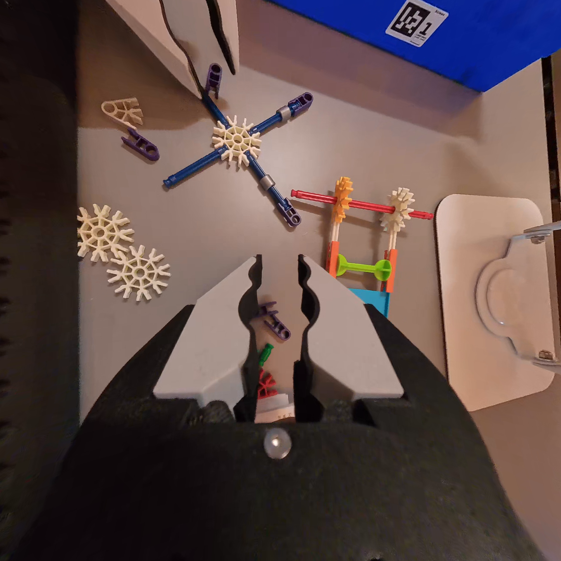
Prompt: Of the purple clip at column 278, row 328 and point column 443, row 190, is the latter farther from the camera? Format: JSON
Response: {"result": true}

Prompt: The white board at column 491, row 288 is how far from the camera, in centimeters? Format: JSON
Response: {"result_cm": 24.9}

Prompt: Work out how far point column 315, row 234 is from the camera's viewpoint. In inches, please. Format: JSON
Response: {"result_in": 8.1}

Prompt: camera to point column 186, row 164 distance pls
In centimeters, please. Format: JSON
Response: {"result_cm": 17.8}

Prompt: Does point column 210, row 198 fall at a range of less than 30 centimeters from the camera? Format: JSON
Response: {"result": true}

